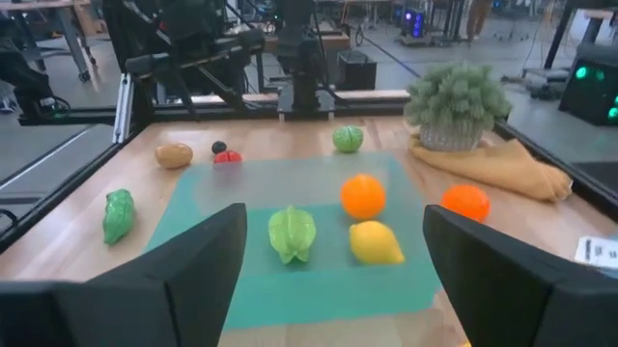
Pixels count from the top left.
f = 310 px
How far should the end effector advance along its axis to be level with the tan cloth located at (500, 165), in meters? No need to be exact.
0.32 m

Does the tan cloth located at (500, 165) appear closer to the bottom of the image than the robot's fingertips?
no

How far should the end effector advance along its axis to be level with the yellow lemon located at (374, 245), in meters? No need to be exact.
0.16 m

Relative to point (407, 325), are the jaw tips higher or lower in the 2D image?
higher

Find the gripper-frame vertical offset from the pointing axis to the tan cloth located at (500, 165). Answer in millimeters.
91 mm down

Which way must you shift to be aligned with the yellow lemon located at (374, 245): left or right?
right

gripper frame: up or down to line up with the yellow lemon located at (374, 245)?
down

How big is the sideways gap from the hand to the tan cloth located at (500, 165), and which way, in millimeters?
261 mm to the right

